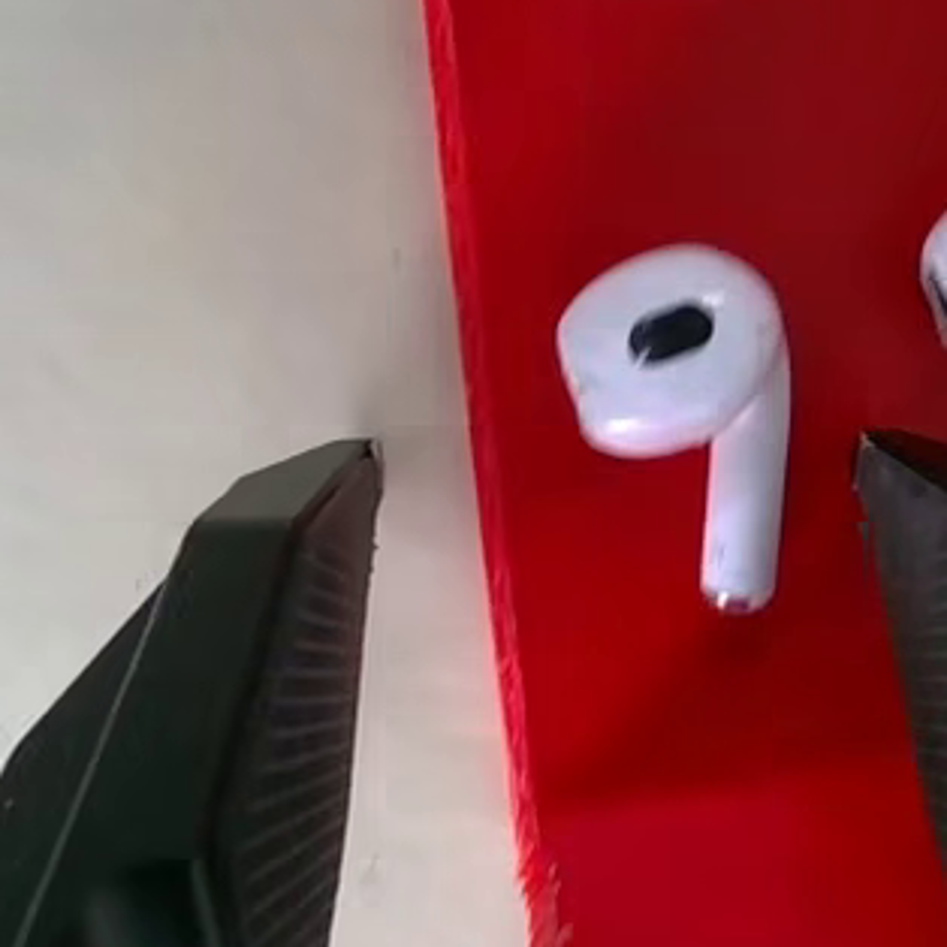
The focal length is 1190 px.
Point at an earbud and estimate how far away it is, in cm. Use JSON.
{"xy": [671, 345], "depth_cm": 9.5}
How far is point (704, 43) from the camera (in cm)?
10.0
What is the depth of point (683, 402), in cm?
9.4
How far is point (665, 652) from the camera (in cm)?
10.5
